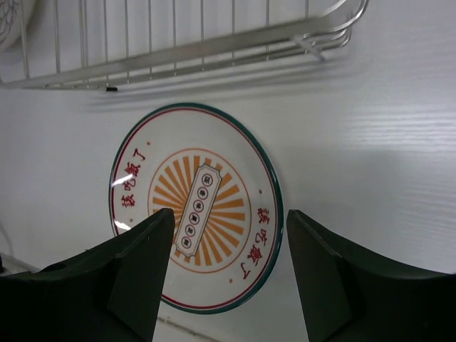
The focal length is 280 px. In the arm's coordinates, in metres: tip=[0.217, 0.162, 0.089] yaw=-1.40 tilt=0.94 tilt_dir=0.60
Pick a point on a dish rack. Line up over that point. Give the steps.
Dish rack: at (311, 31)
Where the gripper would land: (287, 196)
Offset right in the picture ≈ 0.042 m
Offset up in the picture ≈ 0.089 m
Picture right, in the arm's axes = (cos(yaw), sin(yaw)) = (cos(-1.40), sin(-1.40)) = (0.170, -0.985)
Picture up, in the arm's axes = (-sin(yaw), cos(yaw)) = (0.985, 0.170)
Move = offset right × picture right + offset up × picture up = 0.042 × (0.170, -0.985) + 0.089 × (0.985, 0.170) = (0.095, -0.026) m
Goal = tip + move = (0.217, 0.162) + (0.095, -0.026) = (0.312, 0.136) m
Distance to move = √(0.095² + (-0.026)²) = 0.098 m
Lined up before moving (within 0.02 m)? 0.098 ≥ 0.02, so no
